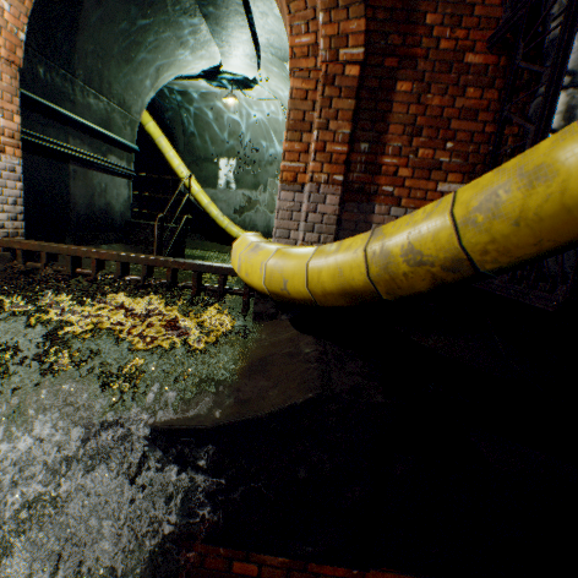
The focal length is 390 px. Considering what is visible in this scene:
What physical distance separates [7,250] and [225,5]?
5.44m

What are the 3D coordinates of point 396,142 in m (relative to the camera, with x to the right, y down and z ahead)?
(1.01, -1.37, 3.95)

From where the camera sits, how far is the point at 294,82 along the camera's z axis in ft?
13.0

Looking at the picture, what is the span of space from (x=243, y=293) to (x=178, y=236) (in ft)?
16.6

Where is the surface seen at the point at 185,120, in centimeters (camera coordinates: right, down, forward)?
(-339, -538, 1308)

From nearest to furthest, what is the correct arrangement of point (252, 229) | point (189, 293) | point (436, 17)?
point (436, 17) < point (189, 293) < point (252, 229)

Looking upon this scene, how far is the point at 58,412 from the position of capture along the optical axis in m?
2.61

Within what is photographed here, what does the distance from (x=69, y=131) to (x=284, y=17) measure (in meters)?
4.47

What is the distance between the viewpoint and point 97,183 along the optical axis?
7.85m

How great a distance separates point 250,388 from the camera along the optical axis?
2300 mm

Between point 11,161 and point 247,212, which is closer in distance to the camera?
point 11,161

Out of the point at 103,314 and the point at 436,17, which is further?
the point at 103,314

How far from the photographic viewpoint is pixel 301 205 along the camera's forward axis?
4107 millimetres

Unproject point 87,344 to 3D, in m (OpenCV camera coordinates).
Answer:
(-1.85, 0.52, 3.46)

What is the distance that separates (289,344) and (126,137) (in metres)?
7.82

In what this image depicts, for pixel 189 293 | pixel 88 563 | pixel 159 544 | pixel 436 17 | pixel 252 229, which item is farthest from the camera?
pixel 252 229

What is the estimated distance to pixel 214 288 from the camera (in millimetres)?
4542

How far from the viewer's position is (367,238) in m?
2.15

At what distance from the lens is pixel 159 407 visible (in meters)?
2.18

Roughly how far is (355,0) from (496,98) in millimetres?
1529

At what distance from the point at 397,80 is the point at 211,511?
3.89 meters

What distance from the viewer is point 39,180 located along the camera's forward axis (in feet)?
20.1

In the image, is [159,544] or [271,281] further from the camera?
[271,281]
